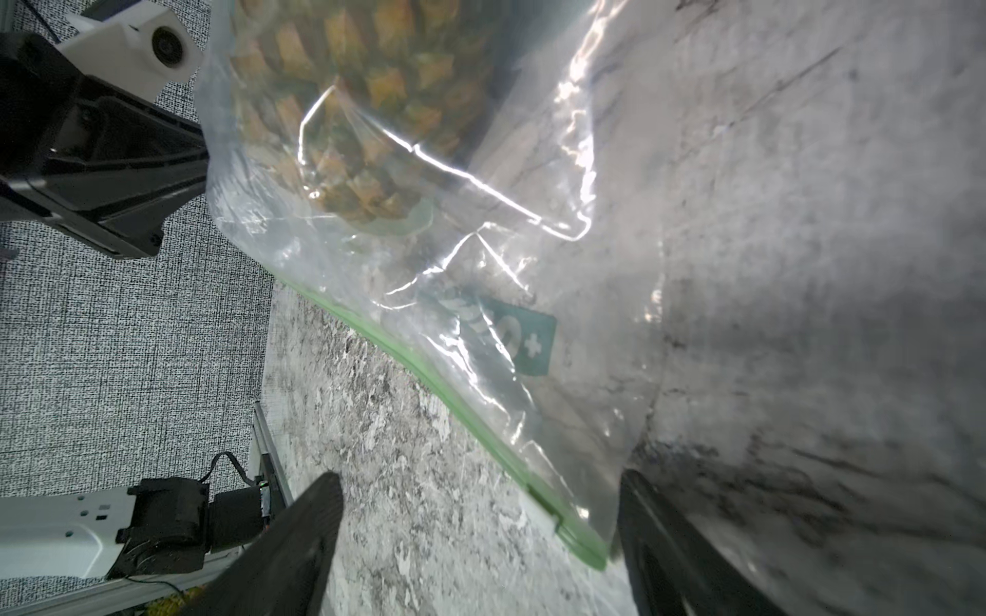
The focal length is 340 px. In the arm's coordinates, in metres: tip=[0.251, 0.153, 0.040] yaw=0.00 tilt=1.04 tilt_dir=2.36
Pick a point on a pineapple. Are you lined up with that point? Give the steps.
Pineapple: at (398, 58)
Going straight down, the gripper lands at: (560, 474)
Error right in the picture ~ -0.015 m
Error up in the picture ~ 0.127 m
Picture right, in the arm's axes = (cos(yaw), sin(yaw)) = (cos(0.00), sin(0.00)) = (1.000, 0.000)
Picture up, in the arm's axes = (-sin(yaw), cos(yaw)) = (0.000, 1.000)
Move = error right * picture right + error up * picture up = -0.015 * (1.000, 0.000) + 0.127 * (0.000, 1.000) = (-0.015, 0.127) m
Goal = tip + move = (0.251, 0.153) + (-0.015, 0.127) = (0.236, 0.280) m
Length of the move = sqrt((-0.015)**2 + 0.127**2) = 0.128 m
Lined up (within 0.02 m)? 0.128 >= 0.02, so no
